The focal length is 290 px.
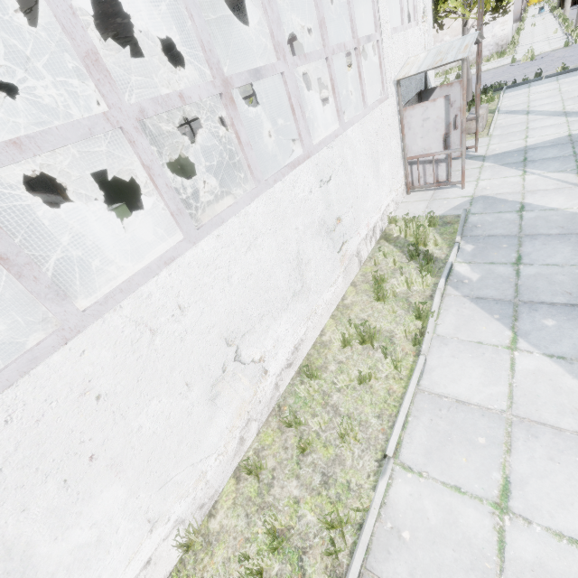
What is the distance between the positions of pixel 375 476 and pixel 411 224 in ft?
17.9

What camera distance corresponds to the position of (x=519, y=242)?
5.49 metres

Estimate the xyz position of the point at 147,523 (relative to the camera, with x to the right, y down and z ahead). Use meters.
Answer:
(-1.40, 2.33, 2.87)

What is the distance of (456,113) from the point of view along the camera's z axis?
8.90m

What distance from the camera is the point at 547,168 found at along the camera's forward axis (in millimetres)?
7332

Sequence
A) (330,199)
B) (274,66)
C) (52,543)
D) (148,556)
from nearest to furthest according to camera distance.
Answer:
(52,543) → (148,556) → (274,66) → (330,199)

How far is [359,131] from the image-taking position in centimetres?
591

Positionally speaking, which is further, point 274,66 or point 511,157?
point 511,157

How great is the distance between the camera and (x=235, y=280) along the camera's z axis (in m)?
3.52

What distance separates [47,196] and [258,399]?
740 cm

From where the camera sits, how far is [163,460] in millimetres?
2945

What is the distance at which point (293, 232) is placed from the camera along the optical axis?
4398 millimetres

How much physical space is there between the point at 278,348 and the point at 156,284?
2.16 m

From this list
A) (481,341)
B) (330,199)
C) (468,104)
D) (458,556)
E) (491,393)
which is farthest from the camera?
(468,104)

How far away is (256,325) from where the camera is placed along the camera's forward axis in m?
3.90

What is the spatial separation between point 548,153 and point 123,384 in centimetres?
1111

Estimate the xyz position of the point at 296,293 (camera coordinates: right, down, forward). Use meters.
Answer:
(0.12, 0.08, 4.60)

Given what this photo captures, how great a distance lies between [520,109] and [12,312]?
18.3 meters

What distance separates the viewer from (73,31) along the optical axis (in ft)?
6.88

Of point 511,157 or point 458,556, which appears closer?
point 458,556

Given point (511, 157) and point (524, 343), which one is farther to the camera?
point (511, 157)

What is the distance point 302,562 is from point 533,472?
2433 millimetres

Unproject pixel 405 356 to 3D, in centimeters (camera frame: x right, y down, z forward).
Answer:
(174, 101, 433)
